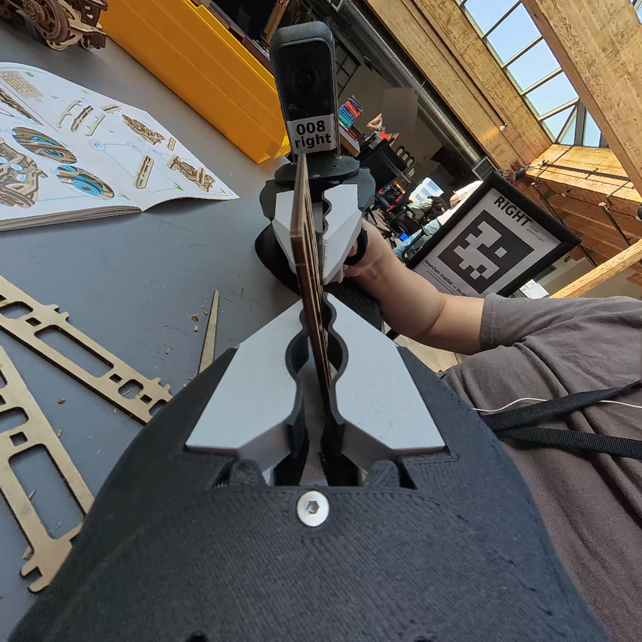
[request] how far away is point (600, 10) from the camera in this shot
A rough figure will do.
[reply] 277cm.
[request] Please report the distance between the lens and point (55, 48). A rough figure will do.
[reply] 26cm.
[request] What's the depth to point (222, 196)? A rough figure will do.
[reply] 31cm.
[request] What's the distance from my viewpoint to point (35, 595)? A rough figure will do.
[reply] 8cm.
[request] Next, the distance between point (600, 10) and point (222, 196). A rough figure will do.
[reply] 493cm.
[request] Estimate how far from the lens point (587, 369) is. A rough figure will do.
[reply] 27cm.
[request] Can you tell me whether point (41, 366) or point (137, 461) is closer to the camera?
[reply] Point (137, 461).
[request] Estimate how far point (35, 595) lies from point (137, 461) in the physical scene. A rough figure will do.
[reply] 7cm.
